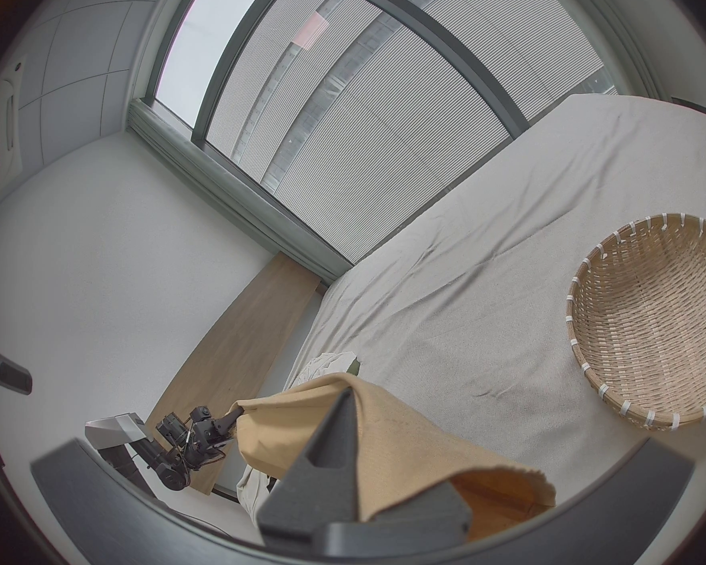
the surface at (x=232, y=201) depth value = 129.4 cm
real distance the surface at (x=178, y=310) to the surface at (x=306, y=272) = 90.4 cm
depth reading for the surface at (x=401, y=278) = 77.2 cm
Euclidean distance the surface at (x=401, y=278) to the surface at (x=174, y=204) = 164.9 cm
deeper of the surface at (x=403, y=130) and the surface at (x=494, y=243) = the surface at (x=403, y=130)
